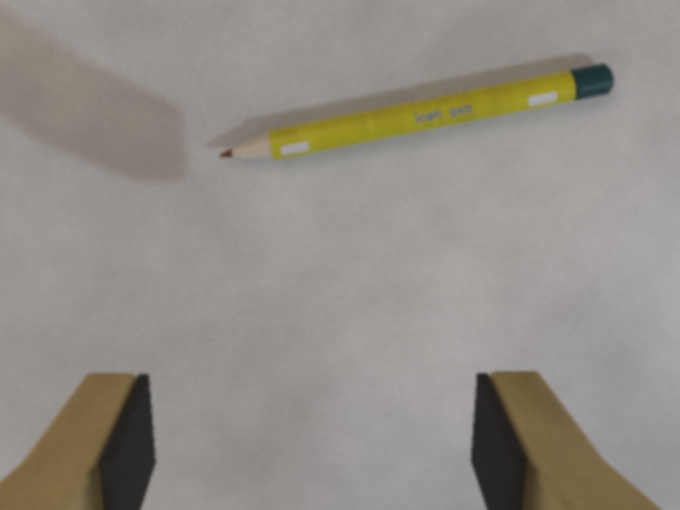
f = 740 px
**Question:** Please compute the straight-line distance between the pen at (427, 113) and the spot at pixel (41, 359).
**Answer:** Best guess: 0.121 metres.

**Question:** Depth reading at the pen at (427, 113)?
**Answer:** It's about 0.175 metres away.

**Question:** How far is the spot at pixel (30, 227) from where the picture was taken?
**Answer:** Close to 0.186 metres.

